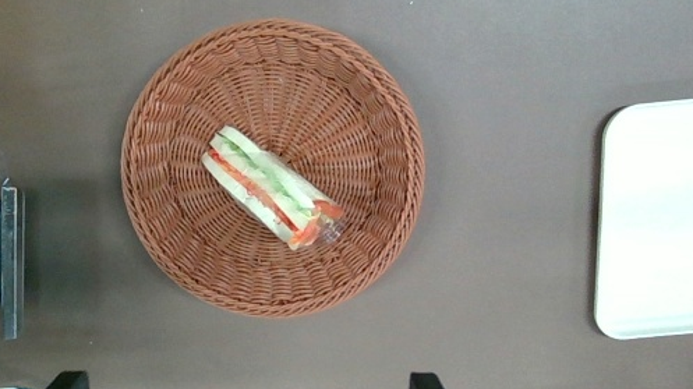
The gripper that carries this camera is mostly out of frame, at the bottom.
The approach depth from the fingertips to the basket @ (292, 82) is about 39.9 cm.
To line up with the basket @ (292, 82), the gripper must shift right.
